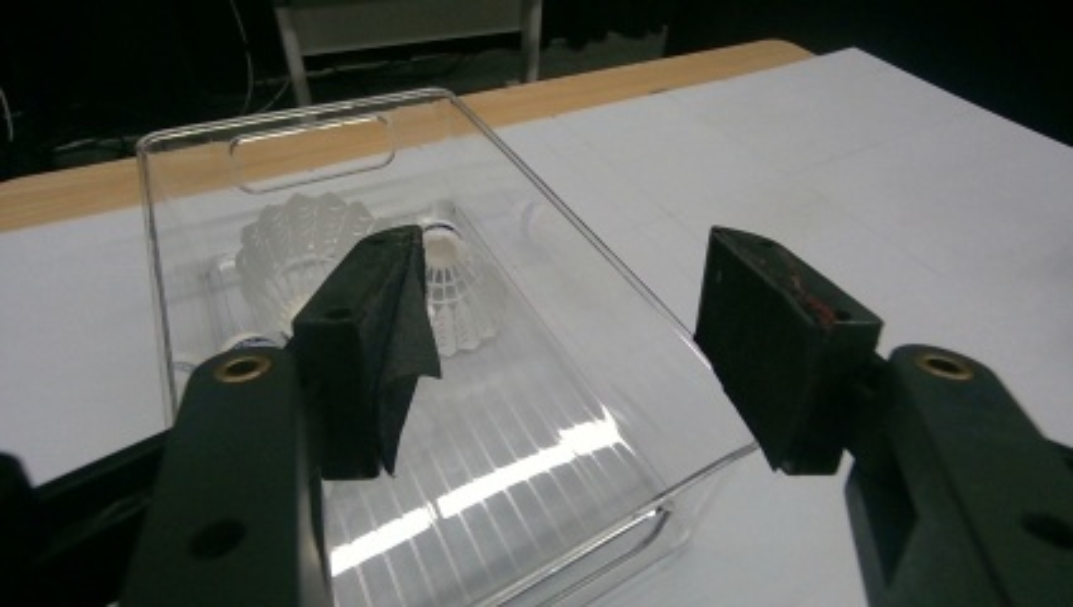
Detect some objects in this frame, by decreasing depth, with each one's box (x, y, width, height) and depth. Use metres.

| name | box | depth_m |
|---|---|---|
| white shuttlecock | [423, 223, 83, 134] | 0.292 |
| clear plastic bin | [139, 91, 613, 513] | 0.242 |

